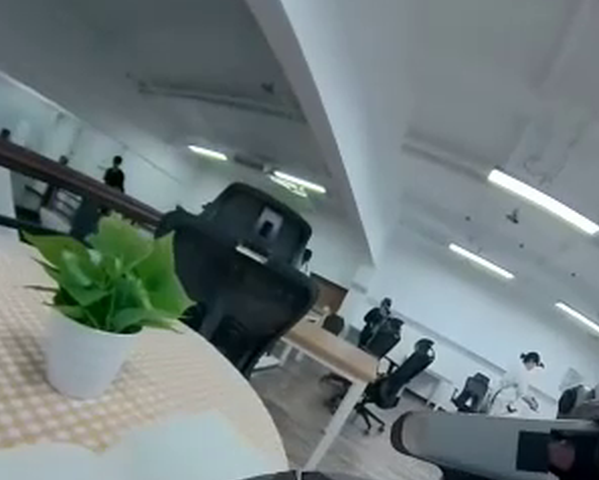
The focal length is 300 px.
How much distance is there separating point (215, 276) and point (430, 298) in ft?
17.24

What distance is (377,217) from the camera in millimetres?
4781

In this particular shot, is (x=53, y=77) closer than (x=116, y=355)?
No

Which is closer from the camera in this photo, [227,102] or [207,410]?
[207,410]

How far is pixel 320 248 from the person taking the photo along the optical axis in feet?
19.30

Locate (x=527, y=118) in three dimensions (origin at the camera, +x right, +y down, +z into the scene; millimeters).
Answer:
(2355, -1403, 2848)

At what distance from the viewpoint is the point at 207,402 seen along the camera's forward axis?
1.369 ft

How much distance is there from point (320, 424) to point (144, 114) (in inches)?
265.40

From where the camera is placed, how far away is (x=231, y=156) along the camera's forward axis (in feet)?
20.54

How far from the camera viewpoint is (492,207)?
4.30 meters

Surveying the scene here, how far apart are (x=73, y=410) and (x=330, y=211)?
19.404 ft

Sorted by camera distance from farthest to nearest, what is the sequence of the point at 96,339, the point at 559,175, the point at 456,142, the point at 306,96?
the point at 456,142 > the point at 559,175 > the point at 306,96 > the point at 96,339

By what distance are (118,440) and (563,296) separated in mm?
6922

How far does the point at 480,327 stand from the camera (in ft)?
16.45

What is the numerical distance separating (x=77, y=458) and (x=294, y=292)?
734mm

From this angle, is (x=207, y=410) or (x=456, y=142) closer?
(x=207, y=410)

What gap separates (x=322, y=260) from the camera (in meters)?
5.82

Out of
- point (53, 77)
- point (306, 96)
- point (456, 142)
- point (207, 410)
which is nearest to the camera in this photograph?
point (207, 410)

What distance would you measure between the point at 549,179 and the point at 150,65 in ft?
21.03

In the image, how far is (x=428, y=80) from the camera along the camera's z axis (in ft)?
10.56

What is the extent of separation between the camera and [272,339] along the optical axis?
3.117 feet

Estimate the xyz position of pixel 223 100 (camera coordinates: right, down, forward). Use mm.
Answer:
(-1299, -2490, 5325)

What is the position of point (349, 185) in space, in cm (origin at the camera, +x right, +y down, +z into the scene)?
(51.1, -57.6, 323.3)
